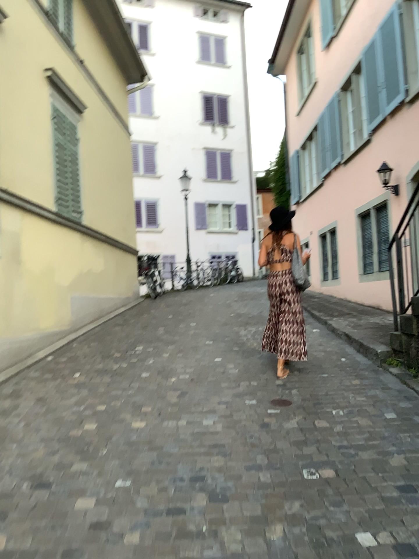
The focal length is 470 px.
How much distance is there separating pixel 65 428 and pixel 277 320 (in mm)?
2287

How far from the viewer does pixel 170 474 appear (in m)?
2.71

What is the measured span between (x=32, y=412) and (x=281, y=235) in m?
2.77

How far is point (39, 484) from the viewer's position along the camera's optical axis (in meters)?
2.61

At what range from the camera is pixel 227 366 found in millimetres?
4867

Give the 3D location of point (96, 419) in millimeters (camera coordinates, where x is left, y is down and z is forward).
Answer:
(850, 1101, 3531)

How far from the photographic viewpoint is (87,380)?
177 inches

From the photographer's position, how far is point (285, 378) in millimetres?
4426

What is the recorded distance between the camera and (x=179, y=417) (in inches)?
140

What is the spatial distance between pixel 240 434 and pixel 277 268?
196 cm

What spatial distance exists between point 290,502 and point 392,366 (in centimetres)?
262

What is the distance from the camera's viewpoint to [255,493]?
8.19 feet

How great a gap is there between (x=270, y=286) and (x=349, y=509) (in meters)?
2.64

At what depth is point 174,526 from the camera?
2230 millimetres

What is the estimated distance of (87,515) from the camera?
7.62 feet

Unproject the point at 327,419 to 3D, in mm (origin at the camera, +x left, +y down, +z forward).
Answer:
(-876, 1075, 3449)

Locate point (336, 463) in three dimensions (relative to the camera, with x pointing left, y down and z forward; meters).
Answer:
(-0.76, 1.14, 2.81)
